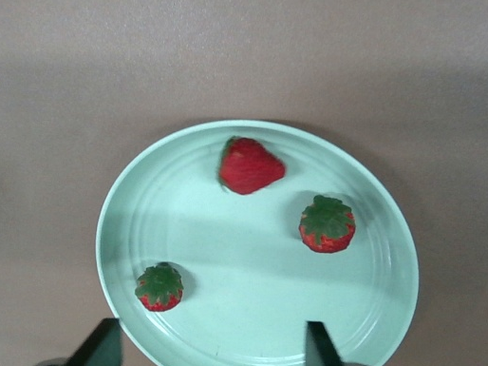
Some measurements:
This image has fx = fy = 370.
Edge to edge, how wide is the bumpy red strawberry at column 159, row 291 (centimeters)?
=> 3.0 cm
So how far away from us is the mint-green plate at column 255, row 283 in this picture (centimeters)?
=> 25.1 cm
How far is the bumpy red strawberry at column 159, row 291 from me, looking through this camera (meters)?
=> 0.244 m
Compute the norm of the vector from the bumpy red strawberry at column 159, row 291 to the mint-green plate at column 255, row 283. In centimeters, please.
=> 6.5 cm
